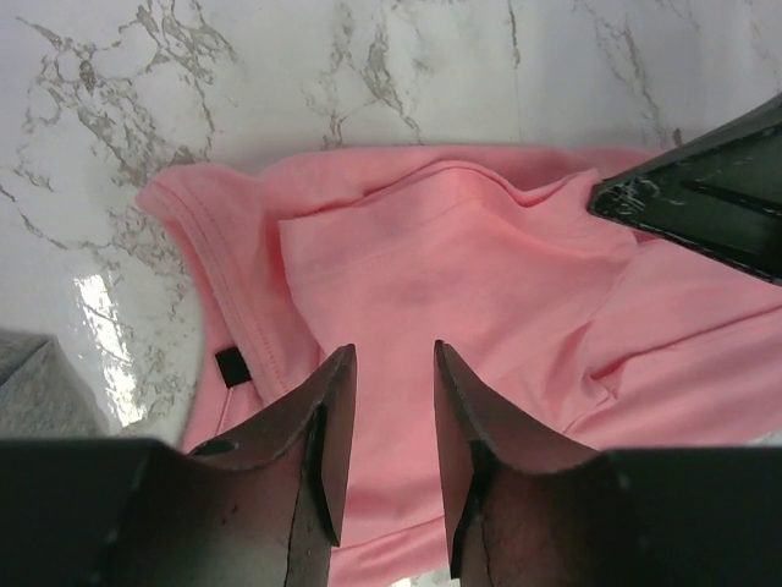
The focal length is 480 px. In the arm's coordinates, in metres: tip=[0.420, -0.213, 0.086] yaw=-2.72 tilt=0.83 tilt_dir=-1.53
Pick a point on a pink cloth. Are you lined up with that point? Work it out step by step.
Pink cloth: at (466, 257)
Where the gripper would land if lowered vertically: (346, 325)
Offset right in the picture ≈ 0.062 m
Offset up in the picture ≈ 0.026 m
Picture right, in the arm's axes = (cos(yaw), sin(yaw)) = (cos(-2.72), sin(-2.72)) = (-0.912, -0.409)
Picture up, in the arm's axes = (-sin(yaw), cos(yaw)) = (0.409, -0.912)
Move = offset right * picture right + offset up * picture up = 0.062 * (-0.912, -0.409) + 0.026 * (0.409, -0.912) = (-0.046, -0.049) m
New position = tip + move = (0.420, -0.213) + (-0.046, -0.049) = (0.374, -0.262) m
Length of the move = sqrt((-0.046)^2 + (-0.049)^2) = 0.067 m
Lined up (within 0.02 m)? 0.067 >= 0.02, so no
